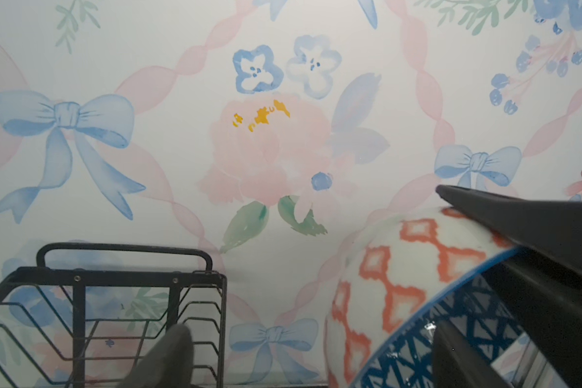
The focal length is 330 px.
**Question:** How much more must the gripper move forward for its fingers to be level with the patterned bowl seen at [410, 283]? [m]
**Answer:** 0.018

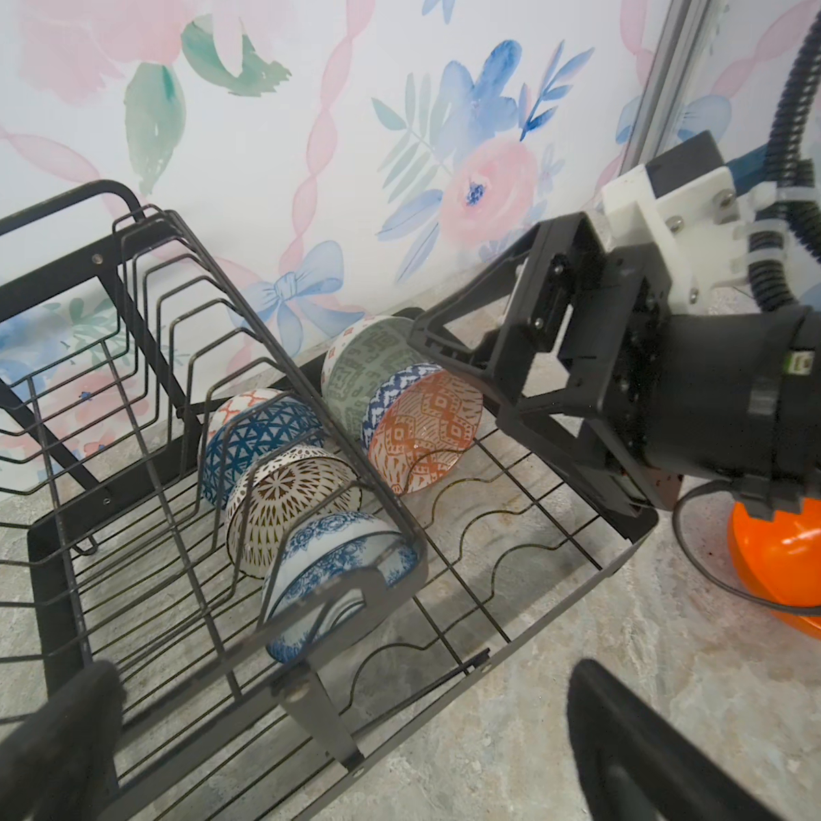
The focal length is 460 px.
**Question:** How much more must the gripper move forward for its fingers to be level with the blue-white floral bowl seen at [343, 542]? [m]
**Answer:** 0.159

